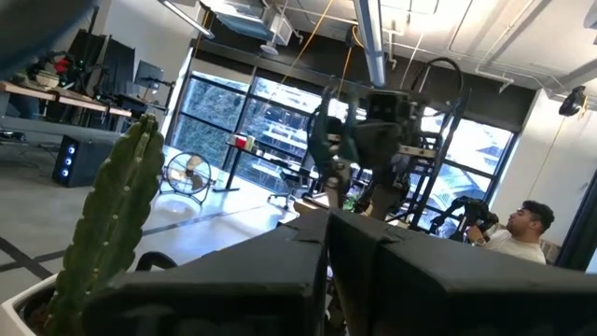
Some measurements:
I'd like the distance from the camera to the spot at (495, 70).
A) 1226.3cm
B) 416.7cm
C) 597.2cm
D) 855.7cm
B)

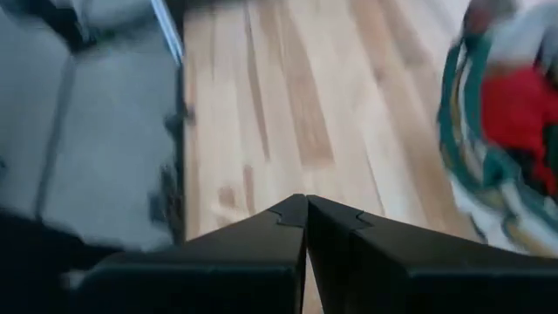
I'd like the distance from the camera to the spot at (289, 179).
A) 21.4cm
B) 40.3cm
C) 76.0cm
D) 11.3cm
B)

